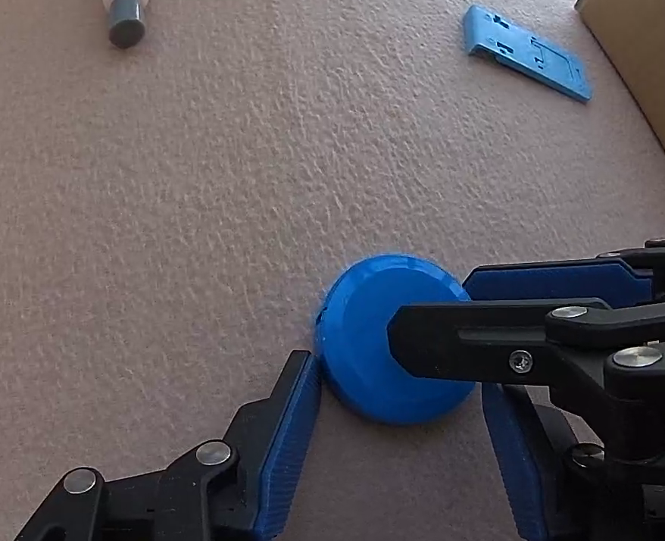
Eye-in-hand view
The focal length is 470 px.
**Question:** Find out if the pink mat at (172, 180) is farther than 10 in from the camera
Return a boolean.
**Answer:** false

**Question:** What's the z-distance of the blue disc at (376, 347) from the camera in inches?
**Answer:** 4.7 in

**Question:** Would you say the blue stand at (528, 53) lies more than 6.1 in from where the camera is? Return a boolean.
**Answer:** true

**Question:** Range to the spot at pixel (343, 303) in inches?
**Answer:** 4.8 in

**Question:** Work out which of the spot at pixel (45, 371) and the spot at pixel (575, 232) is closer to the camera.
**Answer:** the spot at pixel (45, 371)

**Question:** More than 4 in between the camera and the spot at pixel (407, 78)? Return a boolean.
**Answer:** true

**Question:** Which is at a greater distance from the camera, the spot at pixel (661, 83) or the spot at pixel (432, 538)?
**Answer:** the spot at pixel (661, 83)

